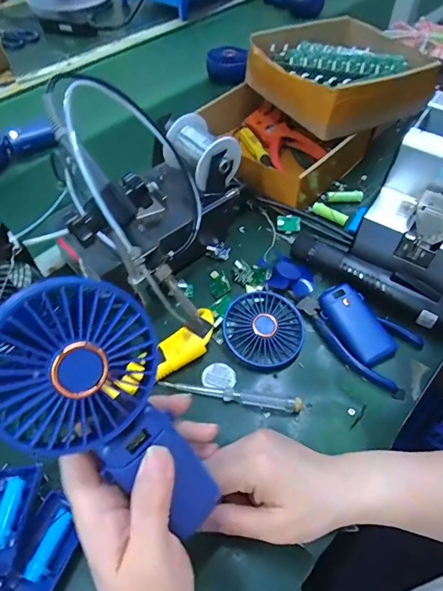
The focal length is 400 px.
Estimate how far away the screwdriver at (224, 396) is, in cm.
39.8
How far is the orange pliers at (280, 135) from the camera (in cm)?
62.9
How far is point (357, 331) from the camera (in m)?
0.428
